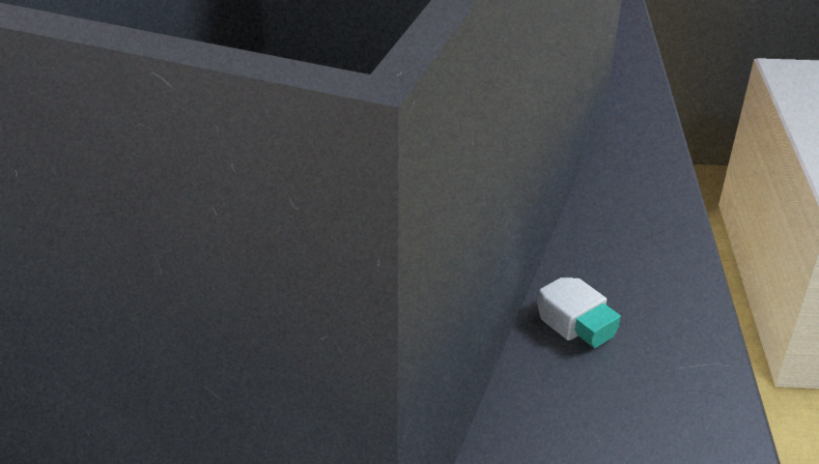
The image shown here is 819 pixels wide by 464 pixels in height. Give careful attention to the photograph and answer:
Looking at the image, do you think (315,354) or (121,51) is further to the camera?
(315,354)

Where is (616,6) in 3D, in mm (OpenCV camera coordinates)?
(97, -105, 478)

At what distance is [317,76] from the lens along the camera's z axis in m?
0.210

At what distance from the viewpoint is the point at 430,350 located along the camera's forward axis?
27.4 cm

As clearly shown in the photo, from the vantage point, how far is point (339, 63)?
55.7 cm

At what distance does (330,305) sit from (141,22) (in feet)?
0.836

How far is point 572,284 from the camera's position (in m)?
0.400

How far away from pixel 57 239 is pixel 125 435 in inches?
2.88

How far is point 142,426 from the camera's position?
0.984 feet

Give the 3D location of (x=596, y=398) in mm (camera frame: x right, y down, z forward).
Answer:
(67, 60, 370)

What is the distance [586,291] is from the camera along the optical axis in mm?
397

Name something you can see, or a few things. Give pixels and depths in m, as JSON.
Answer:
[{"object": "plug", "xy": [578, 311], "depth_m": 0.388}]

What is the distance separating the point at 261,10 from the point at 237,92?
0.357 meters

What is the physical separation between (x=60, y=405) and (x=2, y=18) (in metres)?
0.129

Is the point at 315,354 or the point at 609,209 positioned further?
the point at 609,209

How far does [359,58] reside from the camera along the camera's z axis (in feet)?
1.807

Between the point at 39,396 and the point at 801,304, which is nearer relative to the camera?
the point at 39,396

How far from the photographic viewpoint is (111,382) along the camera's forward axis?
292 millimetres
